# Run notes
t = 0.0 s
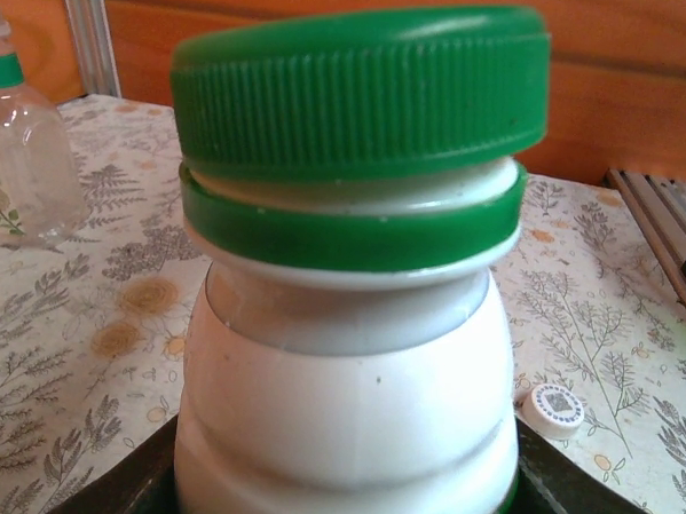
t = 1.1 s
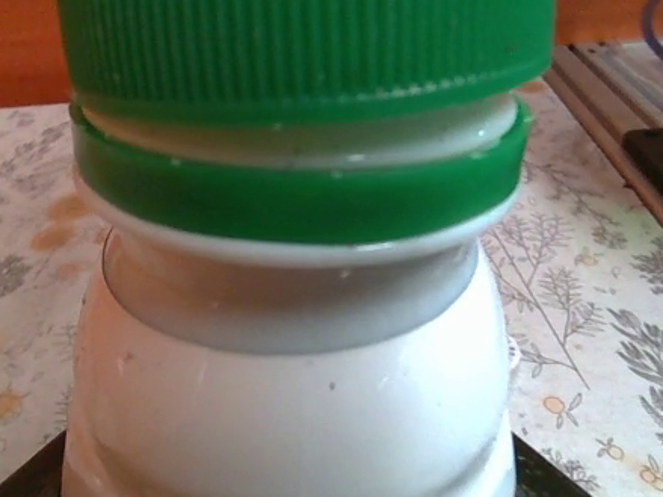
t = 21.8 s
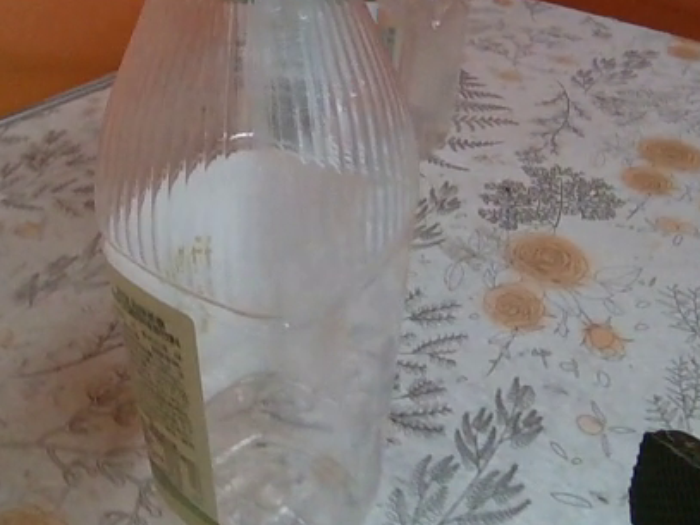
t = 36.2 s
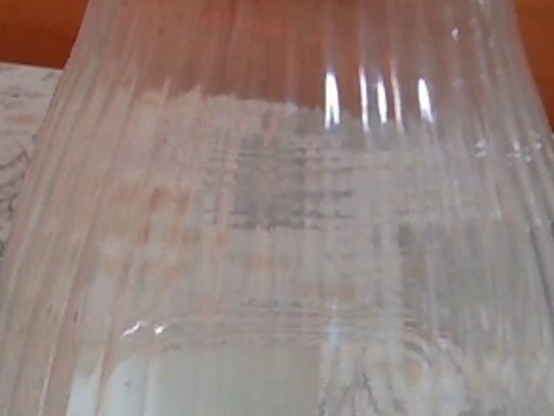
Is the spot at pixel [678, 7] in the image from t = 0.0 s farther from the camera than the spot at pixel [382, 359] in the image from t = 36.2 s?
yes
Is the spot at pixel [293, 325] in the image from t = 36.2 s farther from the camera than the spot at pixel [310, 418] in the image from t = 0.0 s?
yes
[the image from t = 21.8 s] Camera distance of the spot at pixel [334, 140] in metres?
0.115 m
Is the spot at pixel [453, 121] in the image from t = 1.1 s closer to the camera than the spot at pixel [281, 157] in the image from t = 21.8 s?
yes
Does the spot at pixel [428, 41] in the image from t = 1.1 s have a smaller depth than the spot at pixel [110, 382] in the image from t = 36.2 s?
yes
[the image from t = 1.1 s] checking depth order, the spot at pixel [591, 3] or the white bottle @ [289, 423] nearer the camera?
the white bottle @ [289, 423]
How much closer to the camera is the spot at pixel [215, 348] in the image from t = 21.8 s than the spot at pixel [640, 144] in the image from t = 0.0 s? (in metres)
0.418 m
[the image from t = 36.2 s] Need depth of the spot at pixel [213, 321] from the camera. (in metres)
0.072 m
